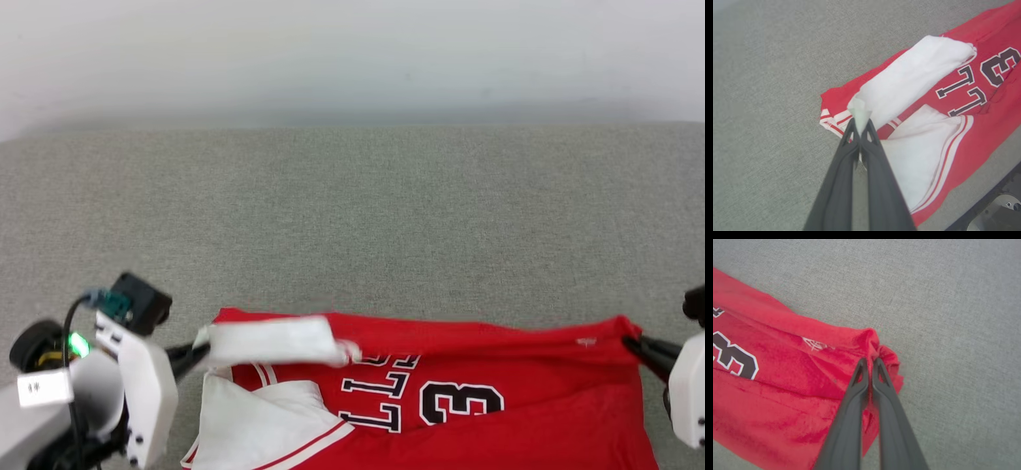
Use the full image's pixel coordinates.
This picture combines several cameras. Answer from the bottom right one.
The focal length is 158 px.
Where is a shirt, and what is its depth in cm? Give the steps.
Position in the image: (759, 368)
Edge pixels: (728, 447), (785, 306)
Span in the image = sqrt((785 - 728)^2 + (447 - 306)^2) = 152 px
Actual span ≈ 15.7 cm
Depth = focal length * actual span / span in the image = 158 * 15.7 / 152 = 16.3 cm
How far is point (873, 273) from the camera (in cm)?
19.4
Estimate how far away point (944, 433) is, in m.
0.146
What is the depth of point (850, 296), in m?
0.185
